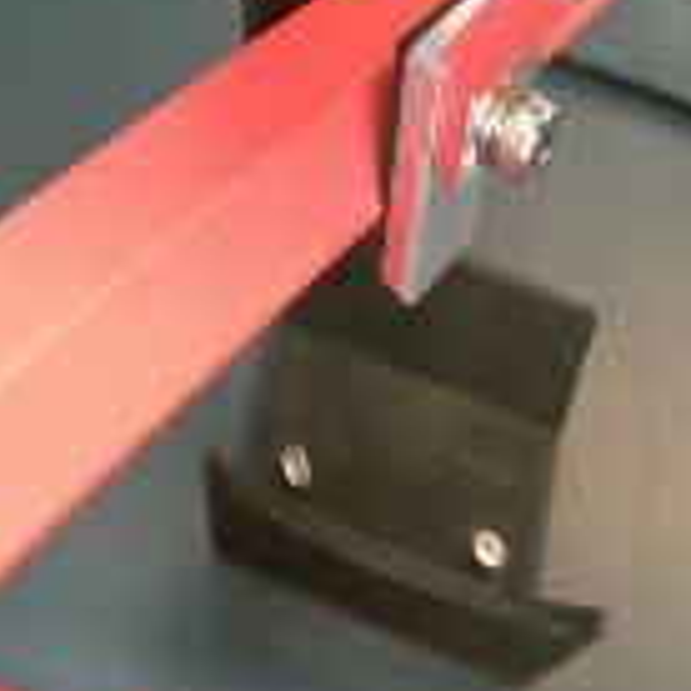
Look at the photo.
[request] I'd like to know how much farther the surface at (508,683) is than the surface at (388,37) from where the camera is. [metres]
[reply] 0.149
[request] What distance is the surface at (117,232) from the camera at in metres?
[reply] 0.110
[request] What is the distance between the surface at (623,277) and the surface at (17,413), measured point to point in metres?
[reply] 0.307
